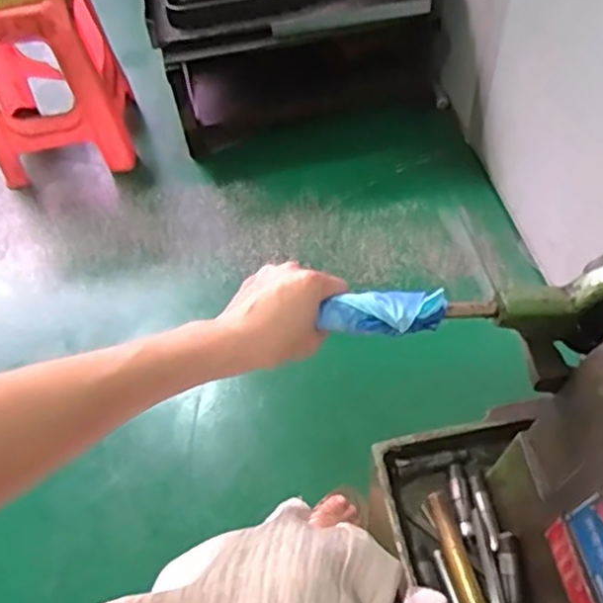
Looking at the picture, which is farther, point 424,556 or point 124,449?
point 124,449

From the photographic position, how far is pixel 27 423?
14.52 inches

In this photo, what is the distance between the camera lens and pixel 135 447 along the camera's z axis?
143.4 centimetres

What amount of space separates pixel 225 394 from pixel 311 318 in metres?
1.030

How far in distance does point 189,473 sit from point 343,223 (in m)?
0.798

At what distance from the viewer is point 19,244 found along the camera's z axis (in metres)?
1.825

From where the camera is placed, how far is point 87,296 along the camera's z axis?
183.0 centimetres

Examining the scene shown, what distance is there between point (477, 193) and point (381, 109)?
16.16 inches

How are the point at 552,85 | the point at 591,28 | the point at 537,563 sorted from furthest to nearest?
the point at 552,85 > the point at 591,28 > the point at 537,563

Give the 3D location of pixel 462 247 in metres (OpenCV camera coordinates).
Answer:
(0.421, -0.138, 1.760)

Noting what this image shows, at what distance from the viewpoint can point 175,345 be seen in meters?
0.422

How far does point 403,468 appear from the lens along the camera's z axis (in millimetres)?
653

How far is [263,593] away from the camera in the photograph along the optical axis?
0.376m

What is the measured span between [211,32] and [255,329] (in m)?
1.546

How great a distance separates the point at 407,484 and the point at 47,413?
400 mm

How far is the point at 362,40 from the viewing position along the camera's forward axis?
1869 mm

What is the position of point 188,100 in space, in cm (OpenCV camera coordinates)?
(-31.8, -56.4, 194.6)

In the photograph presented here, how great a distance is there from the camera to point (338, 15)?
5.894ft

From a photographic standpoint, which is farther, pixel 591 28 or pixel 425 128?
pixel 425 128

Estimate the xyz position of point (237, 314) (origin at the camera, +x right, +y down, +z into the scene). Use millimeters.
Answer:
(-44, 10, 466)

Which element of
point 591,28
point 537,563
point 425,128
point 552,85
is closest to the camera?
point 537,563

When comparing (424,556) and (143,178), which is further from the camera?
(143,178)

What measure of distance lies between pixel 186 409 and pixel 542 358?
1.074m
